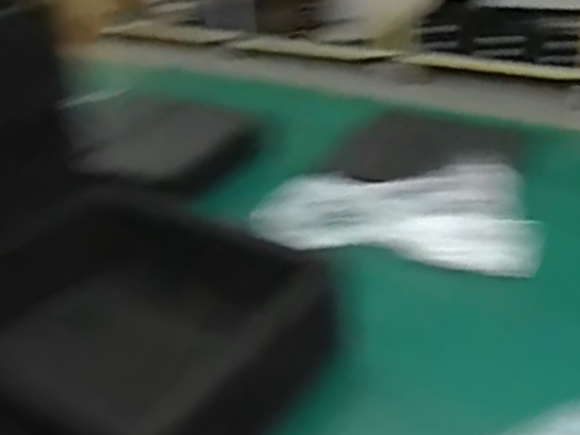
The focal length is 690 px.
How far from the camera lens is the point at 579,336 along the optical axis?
31.96 inches

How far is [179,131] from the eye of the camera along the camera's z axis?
122.8 cm

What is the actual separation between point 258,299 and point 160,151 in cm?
60.2

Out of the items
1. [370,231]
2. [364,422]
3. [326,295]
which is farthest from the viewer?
[370,231]

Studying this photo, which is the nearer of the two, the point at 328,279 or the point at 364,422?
the point at 328,279

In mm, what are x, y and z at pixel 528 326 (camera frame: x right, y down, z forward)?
(289, 132, 829)

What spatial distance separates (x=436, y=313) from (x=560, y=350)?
15.2 cm

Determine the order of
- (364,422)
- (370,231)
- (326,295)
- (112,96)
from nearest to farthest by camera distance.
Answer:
(326,295) → (364,422) → (370,231) → (112,96)

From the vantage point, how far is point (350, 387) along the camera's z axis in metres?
0.818

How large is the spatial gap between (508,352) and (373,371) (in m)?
0.166

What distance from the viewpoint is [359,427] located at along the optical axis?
0.816 meters

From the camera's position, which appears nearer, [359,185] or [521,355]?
[521,355]

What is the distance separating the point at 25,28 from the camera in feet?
2.647

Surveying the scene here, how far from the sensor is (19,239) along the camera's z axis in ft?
2.868

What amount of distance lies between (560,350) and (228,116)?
0.708 m

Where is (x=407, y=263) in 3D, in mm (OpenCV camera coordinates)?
(147, 57, 856)

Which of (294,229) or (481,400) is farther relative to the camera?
(294,229)

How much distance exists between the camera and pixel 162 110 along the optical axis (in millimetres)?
1227

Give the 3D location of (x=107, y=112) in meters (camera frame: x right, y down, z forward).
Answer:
(-0.301, -0.173, 1.153)

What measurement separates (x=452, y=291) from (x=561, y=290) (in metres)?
0.131

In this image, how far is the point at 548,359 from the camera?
81.8 cm

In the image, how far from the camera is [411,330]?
0.831 metres

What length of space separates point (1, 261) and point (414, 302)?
0.514m
